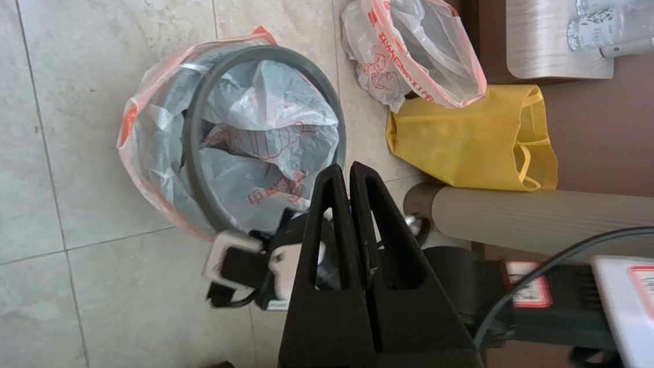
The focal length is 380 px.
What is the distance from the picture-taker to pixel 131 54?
64.4cm

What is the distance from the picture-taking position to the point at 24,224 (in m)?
0.561

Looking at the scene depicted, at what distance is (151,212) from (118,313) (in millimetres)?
185

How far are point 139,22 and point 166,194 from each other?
15.72 inches

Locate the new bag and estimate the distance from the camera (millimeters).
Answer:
(269, 124), 498 millimeters

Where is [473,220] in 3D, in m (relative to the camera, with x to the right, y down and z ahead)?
(0.352, 0.087, 0.917)

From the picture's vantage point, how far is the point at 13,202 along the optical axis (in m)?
0.551

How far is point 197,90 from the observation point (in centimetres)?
42.5

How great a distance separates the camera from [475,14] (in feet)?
3.894

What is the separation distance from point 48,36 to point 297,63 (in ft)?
1.334

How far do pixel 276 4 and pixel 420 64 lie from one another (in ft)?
1.113

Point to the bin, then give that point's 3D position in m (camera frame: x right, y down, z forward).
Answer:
[159, 153], at (-0.186, -0.034, 0.413)

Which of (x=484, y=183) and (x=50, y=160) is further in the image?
(x=484, y=183)

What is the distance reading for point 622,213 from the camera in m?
0.722

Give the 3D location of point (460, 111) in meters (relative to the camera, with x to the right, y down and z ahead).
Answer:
(0.308, -0.166, 0.880)

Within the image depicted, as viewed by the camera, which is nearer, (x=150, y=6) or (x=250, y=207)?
(x=250, y=207)

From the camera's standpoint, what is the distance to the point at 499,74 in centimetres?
112.7

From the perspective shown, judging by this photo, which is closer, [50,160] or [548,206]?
[50,160]

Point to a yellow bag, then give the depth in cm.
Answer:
(467,135), 89.1 cm

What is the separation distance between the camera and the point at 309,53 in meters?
0.869
